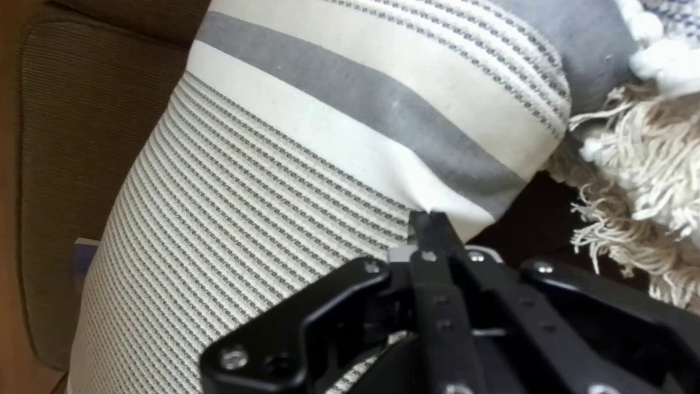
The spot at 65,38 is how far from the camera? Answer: 44.6 centimetres.
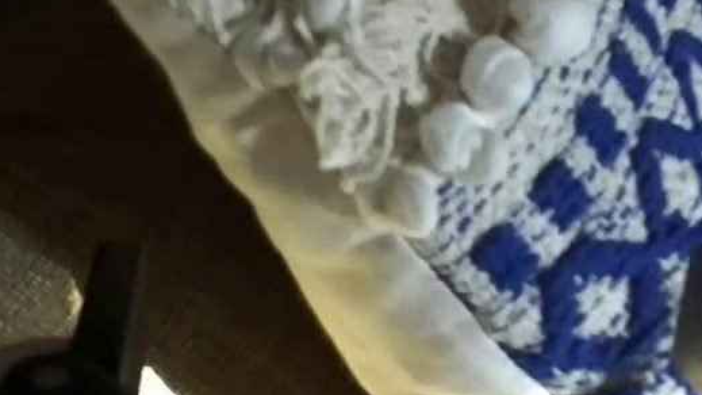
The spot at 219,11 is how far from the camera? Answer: 21.8 centimetres.
